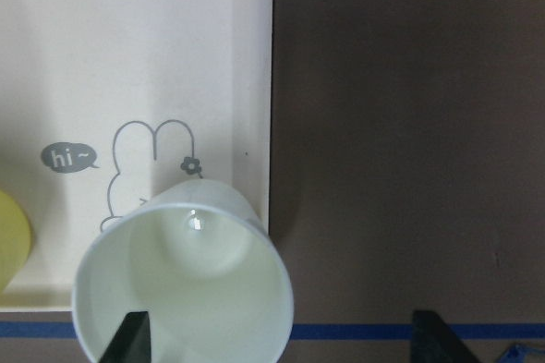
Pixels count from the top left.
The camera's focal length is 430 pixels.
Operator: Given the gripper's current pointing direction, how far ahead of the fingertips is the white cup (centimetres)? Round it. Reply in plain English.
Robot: 7 cm forward.
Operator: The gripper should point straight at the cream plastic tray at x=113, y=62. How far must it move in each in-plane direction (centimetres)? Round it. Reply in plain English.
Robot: 8 cm to the left and 10 cm up in the gripper frame.
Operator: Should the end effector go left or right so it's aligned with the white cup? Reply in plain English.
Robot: Going by the photo, left.
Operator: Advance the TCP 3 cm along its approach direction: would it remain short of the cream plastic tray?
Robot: yes
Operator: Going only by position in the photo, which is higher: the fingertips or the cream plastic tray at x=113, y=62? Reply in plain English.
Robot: The cream plastic tray at x=113, y=62 is higher in the photo.
